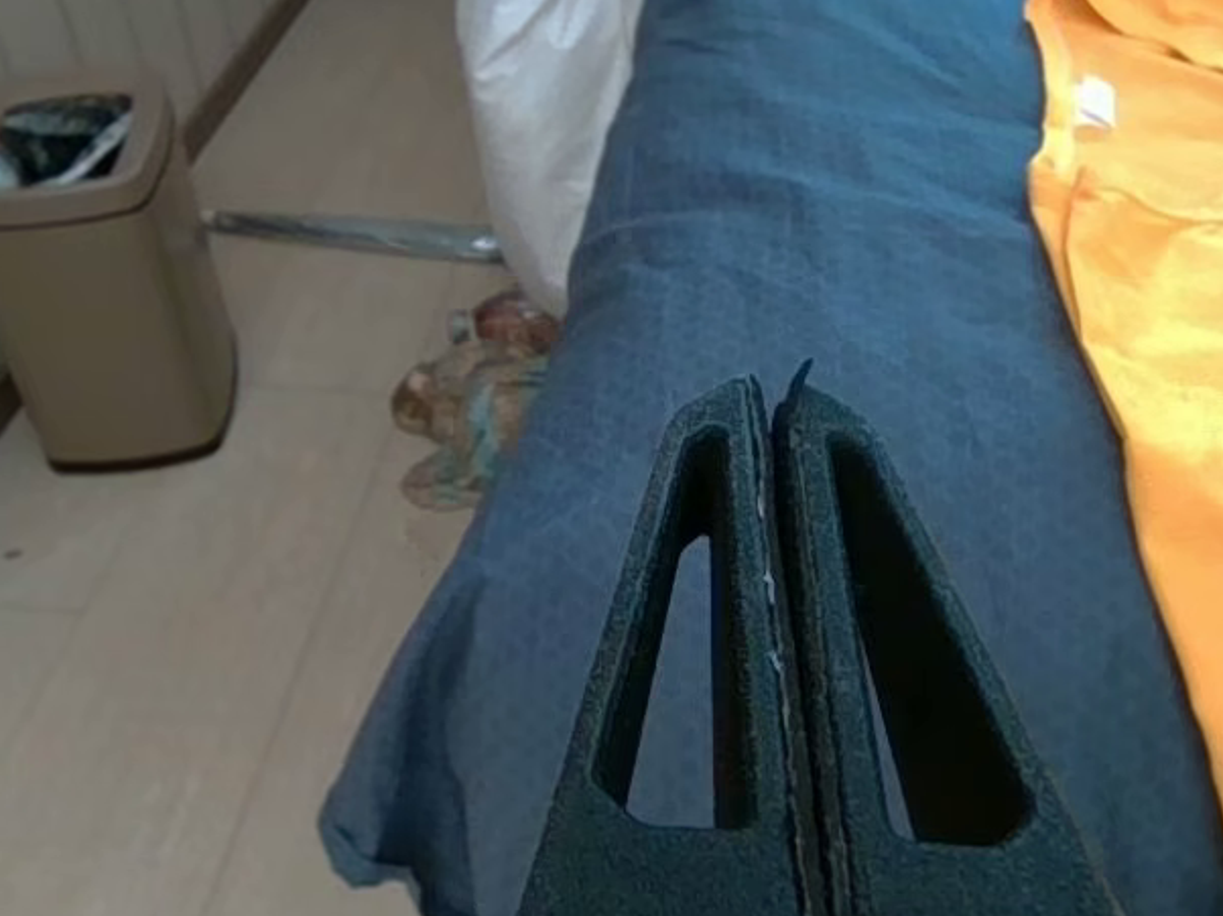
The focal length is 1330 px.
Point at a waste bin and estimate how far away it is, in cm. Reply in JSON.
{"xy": [84, 238], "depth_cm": 101.6}
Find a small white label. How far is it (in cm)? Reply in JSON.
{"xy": [1096, 102], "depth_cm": 49.0}
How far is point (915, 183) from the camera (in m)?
0.458
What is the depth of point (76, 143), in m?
1.098
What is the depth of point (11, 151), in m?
1.077
